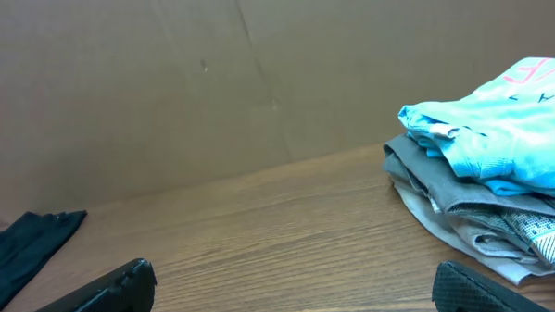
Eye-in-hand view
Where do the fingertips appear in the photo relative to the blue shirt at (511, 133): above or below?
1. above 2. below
2

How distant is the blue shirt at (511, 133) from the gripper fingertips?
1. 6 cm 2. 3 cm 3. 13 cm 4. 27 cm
4

